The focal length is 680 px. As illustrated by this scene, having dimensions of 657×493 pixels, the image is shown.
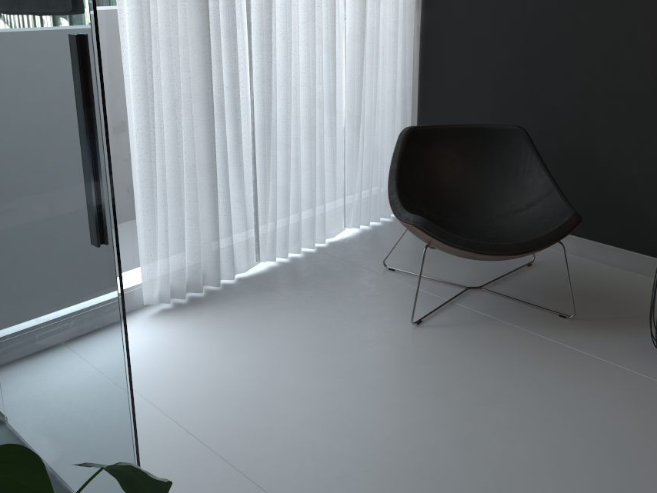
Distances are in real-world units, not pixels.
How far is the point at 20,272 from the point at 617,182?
274 centimetres

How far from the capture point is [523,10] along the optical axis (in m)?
3.25

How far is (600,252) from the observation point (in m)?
3.35

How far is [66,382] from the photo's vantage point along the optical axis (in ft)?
4.72

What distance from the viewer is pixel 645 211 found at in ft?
10.3

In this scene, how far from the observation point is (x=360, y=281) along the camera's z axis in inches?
126

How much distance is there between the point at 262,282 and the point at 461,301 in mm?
914

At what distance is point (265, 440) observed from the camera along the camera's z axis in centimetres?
218

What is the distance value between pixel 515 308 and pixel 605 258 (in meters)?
0.72

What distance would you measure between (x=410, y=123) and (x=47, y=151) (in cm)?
279

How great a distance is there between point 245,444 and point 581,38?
7.67 feet

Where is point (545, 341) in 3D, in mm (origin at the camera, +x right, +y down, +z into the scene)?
(850, 370, 2693)

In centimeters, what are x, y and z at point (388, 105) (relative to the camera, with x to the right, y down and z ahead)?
(33, -78, 369)

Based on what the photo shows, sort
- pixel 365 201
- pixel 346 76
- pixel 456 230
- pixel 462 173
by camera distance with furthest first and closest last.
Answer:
1. pixel 365 201
2. pixel 346 76
3. pixel 462 173
4. pixel 456 230

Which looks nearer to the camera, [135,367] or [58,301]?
[58,301]

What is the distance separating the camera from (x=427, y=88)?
381cm

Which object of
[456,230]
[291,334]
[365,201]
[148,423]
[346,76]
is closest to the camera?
[148,423]

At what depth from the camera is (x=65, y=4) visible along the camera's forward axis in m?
1.20

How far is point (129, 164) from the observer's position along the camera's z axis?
281cm

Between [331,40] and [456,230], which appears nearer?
[456,230]

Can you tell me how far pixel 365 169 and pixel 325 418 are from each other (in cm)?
175

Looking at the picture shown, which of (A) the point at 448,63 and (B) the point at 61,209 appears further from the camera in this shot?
(A) the point at 448,63

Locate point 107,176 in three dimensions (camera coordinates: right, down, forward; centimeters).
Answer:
(-45, -14, 138)
